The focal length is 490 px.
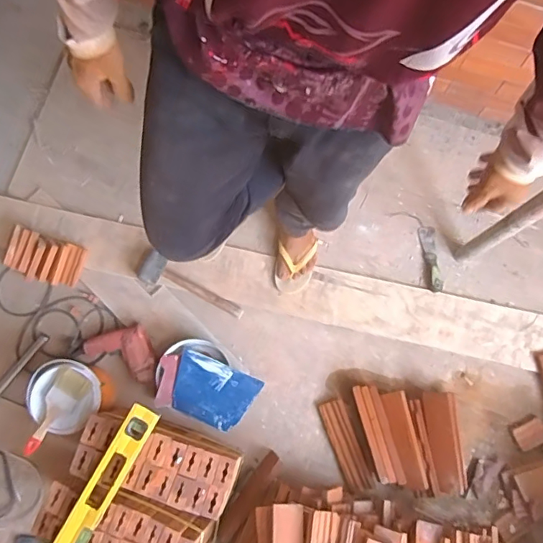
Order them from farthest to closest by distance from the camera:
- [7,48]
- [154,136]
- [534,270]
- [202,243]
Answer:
[7,48]
[534,270]
[202,243]
[154,136]

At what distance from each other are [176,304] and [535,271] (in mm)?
978

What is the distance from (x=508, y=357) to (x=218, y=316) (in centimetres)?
77.0

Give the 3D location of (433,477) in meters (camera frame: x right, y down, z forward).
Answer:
(0.393, 0.501, 1.188)

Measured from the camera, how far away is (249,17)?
0.369 metres

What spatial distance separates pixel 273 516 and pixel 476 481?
544 mm

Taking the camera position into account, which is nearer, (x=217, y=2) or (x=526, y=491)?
(x=217, y=2)

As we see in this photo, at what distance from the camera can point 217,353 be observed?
4.178ft

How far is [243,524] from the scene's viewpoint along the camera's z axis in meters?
1.169

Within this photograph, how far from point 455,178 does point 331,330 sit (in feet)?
1.847

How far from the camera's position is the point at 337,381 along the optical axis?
1291 mm

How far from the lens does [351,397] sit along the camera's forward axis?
1.258 meters

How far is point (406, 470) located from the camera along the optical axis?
1185mm

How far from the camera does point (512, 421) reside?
4.152 feet

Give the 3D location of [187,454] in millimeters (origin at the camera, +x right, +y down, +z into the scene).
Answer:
(-180, 393, 1052)

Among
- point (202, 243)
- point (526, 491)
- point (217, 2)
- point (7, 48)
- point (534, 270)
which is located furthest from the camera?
point (7, 48)

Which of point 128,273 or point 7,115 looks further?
point 7,115

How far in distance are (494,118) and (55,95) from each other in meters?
1.263

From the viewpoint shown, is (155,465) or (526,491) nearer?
(155,465)

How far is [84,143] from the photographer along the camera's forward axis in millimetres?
1409

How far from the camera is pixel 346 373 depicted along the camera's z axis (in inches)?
50.96

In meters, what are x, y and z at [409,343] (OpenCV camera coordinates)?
(0.369, 0.193, 1.308)

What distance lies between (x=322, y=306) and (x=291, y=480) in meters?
0.457
